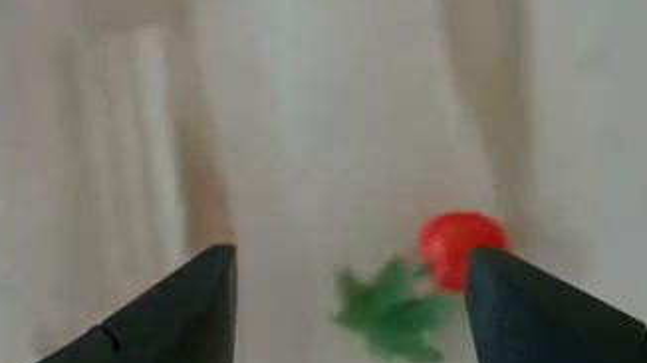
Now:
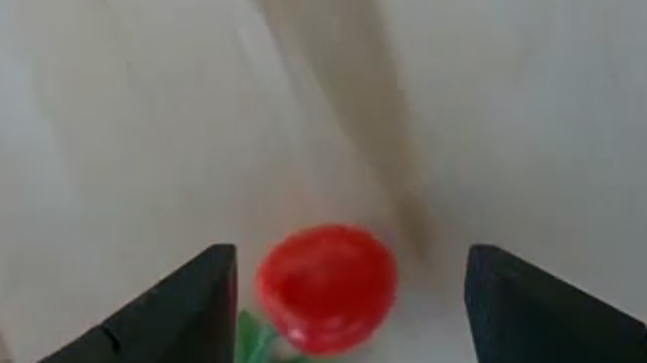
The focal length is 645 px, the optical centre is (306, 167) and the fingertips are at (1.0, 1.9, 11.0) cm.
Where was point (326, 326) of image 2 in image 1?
[458, 272]
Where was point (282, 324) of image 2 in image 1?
[430, 268]
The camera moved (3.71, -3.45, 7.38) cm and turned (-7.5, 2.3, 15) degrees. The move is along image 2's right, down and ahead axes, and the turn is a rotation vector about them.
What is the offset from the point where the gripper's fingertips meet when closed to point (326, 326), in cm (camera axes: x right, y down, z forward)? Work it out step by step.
Same point in image 1: (458, 272)
Lens distortion: small
Corrected for the turn = (458, 272) rotated by (7.5, -2.3, -15) degrees = (441, 148)
Disparity in y = 148 - 326 = -178 px
Pixels from centre = 148 - 167 = -19 px
Depth = (focal length * move down - pixels from centre * move ahead) / disparity = (645 * (-3.45) - (-19) * 7.38) / (-178) = (-2225.25 - (-140.22)) / (-178) = -2085.03 / (-178) = 11.7 cm
Right of the camera = (x - centre x) * depth / focal length = (326 - 306) * 11.7 / 645 = 0.4 cm
Down from the camera = (y - centre y) * depth / focal length = (326 - 167) * 11.7 / 645 = 2.9 cm
From the fingertips = (right, down, depth) - fingertips = (0.4, 2.9, 11.7) - (1.0, 1.9, 11.0) = (-0.6, 1.0, 0.7) cm
Would closing now pinch that exact spot? maybe
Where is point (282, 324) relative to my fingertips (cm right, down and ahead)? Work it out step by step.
Same point in image 1: (430, 268)
Lens distortion: small
Corrected for the turn = (430, 268) rotated by (7.5, -2.3, -15) degrees = (413, 152)
Disparity in y = 152 - 324 = -172 px
Pixels from centre = 152 - 167 = -15 px
Depth = (focal length * move down - pixels from centre * move ahead) / disparity = (645 * (-3.45) - (-15) * 7.38) / (-172) = (-2225.25 - (-110.7)) / (-172) = -2114.55 / (-172) = 12.3 cm
Right of the camera = (x - centre x) * depth / focal length = (282 - 306) * 12.3 / 645 = -0.5 cm
Down from the camera = (y - centre y) * depth / focal length = (324 - 167) * 12.3 / 645 = 3.0 cm
From the fingertips = (right, down, depth) - fingertips = (-0.5, 3.0, 12.3) - (1.0, 1.9, 11.0) = (-1.5, 1.1, 1.3) cm
Would closing now pinch that exact spot? maybe
